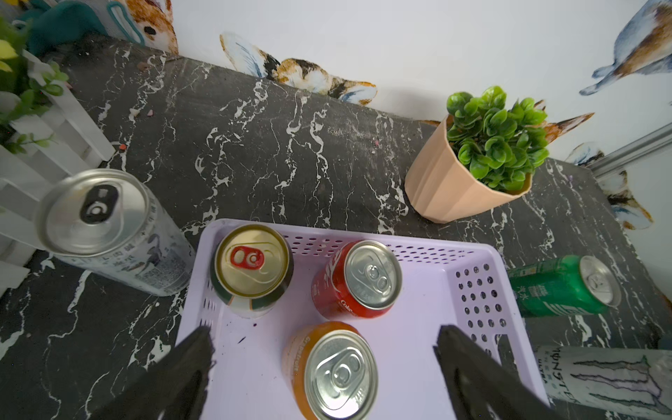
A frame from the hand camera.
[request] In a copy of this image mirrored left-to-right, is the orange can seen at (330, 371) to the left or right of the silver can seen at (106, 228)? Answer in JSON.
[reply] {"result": "left"}
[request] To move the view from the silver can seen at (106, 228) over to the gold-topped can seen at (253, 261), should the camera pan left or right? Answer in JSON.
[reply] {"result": "right"}
